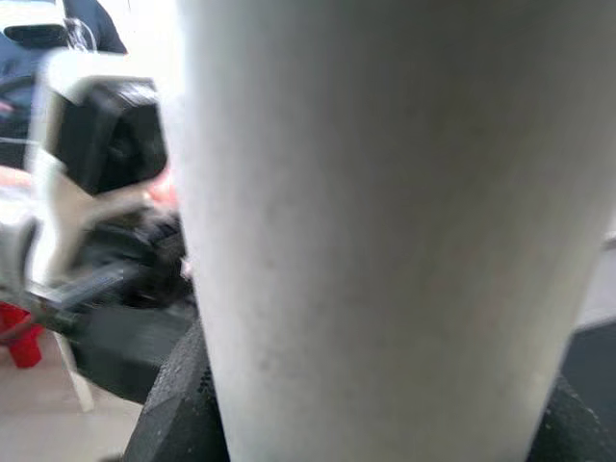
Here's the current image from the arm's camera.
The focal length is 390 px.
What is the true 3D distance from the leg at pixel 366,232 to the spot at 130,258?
Going straight from the leg at pixel 366,232 to the spot at 130,258 covers 123 millimeters.
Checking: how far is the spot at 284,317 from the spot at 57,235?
Measured in 3D, the distance from the spot at 284,317 to the spot at 57,235 is 127 millimeters.
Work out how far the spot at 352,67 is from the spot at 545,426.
From the spot at 352,67 to the spot at 545,426 it is 63 millimeters.
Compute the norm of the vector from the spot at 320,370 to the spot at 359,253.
The distance from the spot at 320,370 to the spot at 359,253 is 19 millimeters.
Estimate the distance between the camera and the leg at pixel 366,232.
From the viewpoint of this photo, the leg at pixel 366,232 is 43 millimeters away.
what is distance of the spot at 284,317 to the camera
The image puts the spot at 284,317 at a depth of 50 millimeters.
